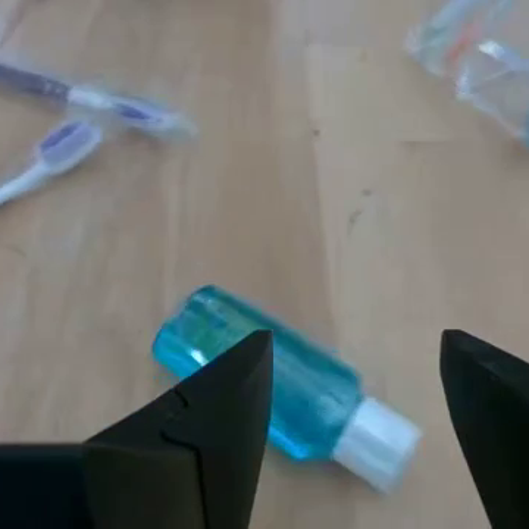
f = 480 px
**Question:** What's the minimum gripper opening that fits around the white cap near <375, 447>?
**Answer:** 2.0 centimeters

**Question:** How far from the camera would you say the white cap near <375, 447> is?
**Answer:** 14.2 centimeters

